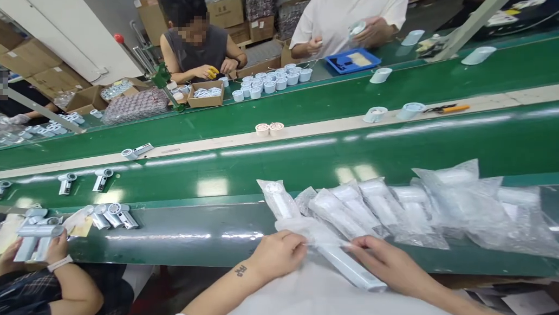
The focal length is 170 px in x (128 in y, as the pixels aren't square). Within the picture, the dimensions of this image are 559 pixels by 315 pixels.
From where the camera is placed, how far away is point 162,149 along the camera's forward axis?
73.6cm

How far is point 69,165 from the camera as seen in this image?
655mm

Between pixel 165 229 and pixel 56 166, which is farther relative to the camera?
pixel 56 166

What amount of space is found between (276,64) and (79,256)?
2320mm

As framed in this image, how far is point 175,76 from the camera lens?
1061mm

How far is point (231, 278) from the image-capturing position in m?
0.271

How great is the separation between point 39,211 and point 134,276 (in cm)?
64.6

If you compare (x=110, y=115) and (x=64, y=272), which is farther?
(x=110, y=115)

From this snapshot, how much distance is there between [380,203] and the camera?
1.941ft

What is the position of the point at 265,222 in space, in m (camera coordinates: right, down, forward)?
(-0.042, 0.290, 0.576)

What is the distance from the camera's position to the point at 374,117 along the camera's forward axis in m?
0.847

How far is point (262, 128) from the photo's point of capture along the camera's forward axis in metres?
0.773

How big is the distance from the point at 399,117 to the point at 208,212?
0.880 metres

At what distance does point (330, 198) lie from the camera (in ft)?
1.870

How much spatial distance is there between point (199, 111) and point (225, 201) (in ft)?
2.312

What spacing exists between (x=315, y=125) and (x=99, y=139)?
1.346 m

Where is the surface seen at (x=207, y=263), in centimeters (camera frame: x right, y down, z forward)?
(-21.4, 45.5, 46.9)

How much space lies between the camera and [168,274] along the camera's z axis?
2.943 ft

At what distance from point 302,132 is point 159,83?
73.7cm

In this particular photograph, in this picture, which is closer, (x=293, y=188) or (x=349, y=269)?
(x=349, y=269)

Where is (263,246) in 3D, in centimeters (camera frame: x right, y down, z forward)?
(-2.7, 22.5, 32.0)
